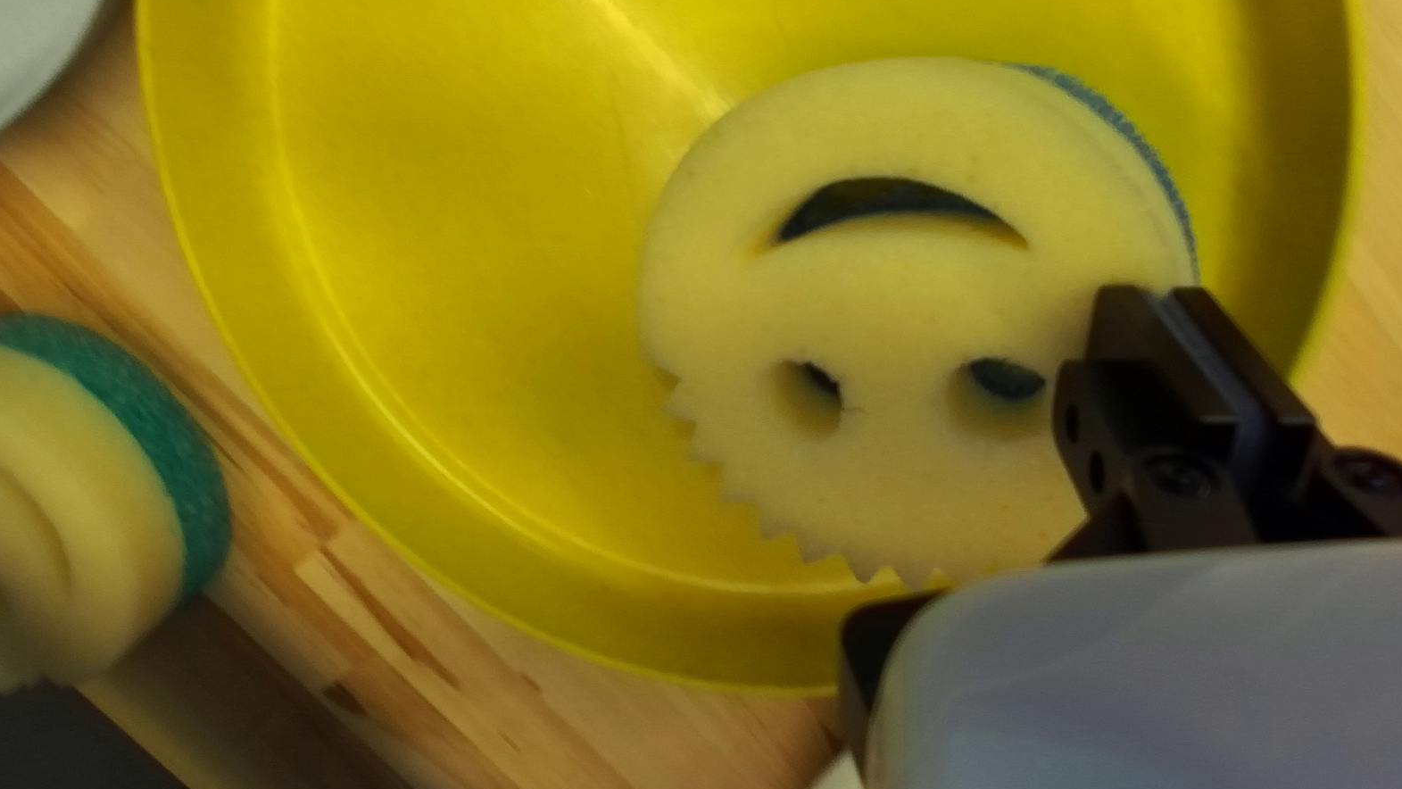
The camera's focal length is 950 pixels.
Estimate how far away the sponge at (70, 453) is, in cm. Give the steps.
Physical size ≈ 10.2 cm
Endpoints: (70, 324), (70, 682)
Size in the image = 682 - 324 = 358 px
Depth = focal length × physical size / size in the image = 950 × 10.2 / 358 = 27.1 cm
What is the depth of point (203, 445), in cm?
27.8
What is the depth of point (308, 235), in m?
0.240
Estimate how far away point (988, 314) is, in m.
0.158
